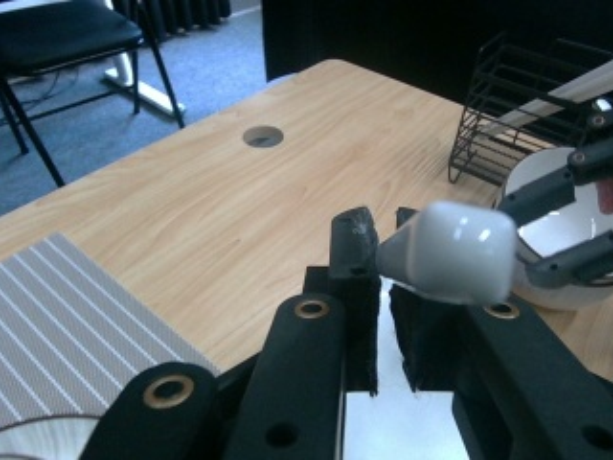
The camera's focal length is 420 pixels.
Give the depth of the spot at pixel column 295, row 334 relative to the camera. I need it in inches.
about 2.7 inches
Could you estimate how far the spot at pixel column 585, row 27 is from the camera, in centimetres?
about 102.6 centimetres
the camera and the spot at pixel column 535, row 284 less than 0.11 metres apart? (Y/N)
N
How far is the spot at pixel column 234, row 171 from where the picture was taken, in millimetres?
about 466 millimetres
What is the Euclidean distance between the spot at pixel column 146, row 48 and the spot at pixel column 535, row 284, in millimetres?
about 2360 millimetres
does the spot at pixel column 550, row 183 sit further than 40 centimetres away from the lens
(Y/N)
N
